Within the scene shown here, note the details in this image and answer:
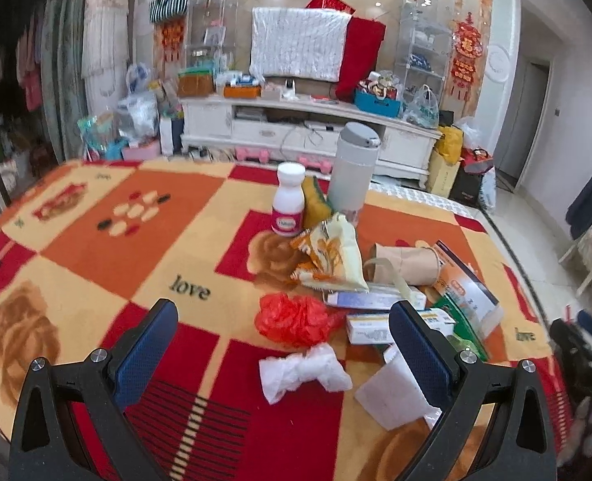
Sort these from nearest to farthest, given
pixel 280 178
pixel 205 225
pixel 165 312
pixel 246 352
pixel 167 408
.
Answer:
pixel 165 312, pixel 167 408, pixel 246 352, pixel 280 178, pixel 205 225

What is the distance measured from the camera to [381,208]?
0.475 metres

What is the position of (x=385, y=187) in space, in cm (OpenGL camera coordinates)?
(21.2, 12.4, -56.8)

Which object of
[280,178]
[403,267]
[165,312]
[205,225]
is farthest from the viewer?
[205,225]

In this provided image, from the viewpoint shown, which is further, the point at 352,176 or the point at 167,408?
the point at 352,176

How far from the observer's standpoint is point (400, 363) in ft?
0.509

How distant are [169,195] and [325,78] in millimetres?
1700

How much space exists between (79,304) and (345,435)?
336 mm

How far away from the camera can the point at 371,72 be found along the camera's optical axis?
144.9cm

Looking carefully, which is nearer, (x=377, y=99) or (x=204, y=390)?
(x=204, y=390)

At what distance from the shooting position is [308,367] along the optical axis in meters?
0.198

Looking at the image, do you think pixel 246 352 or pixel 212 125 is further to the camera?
pixel 212 125

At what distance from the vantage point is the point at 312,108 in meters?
1.488

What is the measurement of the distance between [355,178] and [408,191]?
29.1cm

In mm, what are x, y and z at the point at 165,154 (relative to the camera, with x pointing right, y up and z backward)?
(-1036, 680, -1740)

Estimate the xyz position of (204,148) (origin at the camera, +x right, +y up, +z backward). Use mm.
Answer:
(-676, 680, -1703)

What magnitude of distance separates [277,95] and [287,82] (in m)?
0.307

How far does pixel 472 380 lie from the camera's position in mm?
53

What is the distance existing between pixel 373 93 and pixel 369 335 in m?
1.621

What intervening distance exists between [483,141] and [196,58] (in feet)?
8.320

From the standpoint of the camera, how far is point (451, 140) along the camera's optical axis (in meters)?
1.415

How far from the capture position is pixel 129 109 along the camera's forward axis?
4.617 ft

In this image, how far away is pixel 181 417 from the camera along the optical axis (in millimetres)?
169
